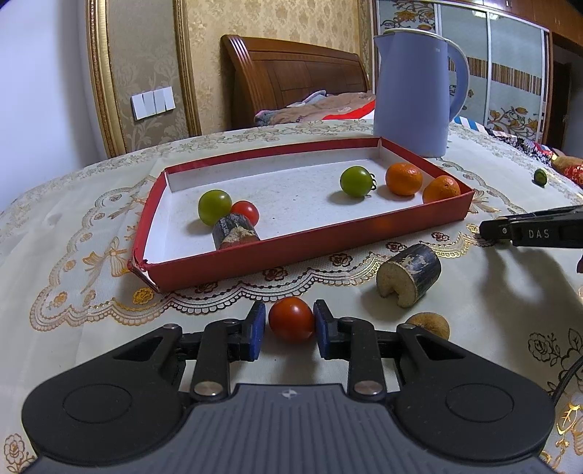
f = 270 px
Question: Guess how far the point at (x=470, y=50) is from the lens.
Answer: 2.127 m.

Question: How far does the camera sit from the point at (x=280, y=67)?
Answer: I'd estimate 1.264 m.

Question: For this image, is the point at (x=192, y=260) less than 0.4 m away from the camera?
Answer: yep

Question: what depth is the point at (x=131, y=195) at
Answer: It's about 0.351 m away.

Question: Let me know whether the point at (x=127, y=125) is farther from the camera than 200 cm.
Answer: nope

